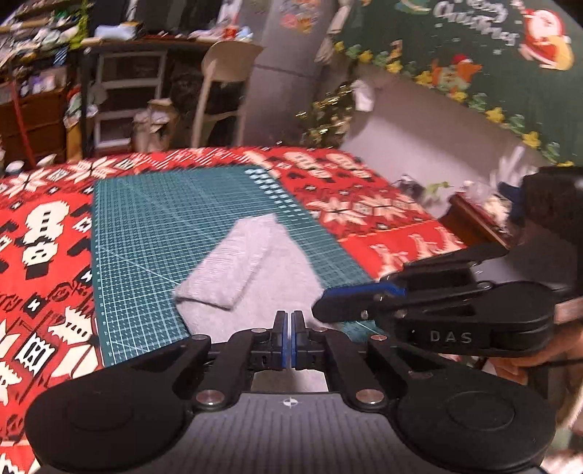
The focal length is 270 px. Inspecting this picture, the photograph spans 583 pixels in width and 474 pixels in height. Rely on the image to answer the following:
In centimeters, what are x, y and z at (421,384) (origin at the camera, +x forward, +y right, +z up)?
(6.2, 3.5, -3.5)

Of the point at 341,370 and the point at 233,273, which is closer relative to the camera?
the point at 341,370

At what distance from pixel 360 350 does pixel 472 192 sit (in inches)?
37.60

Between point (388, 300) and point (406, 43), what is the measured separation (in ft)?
4.523

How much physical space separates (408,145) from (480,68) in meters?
0.610

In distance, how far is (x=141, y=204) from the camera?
1.030ft

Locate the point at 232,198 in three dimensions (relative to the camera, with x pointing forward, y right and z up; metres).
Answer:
(0.379, -0.085, 0.081)

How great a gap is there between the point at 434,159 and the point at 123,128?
1876 mm

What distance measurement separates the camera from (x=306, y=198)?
434 millimetres

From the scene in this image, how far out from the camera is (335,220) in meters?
0.407

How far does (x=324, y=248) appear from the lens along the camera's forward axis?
346mm

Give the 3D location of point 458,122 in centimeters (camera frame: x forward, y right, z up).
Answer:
(96.9, 77.4, 61.0)

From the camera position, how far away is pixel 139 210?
0.304 m

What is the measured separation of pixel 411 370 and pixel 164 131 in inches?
69.92

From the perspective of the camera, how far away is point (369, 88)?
1.272 metres

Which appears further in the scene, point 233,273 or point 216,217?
point 216,217

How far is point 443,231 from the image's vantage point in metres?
0.507

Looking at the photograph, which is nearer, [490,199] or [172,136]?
[490,199]

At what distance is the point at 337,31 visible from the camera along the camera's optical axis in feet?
3.653

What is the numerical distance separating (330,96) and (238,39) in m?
0.671

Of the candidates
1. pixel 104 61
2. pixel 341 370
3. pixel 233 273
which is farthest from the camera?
pixel 104 61

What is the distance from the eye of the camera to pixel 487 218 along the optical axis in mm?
723

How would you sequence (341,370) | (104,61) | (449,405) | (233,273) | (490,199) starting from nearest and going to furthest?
(449,405) < (341,370) < (233,273) < (490,199) < (104,61)
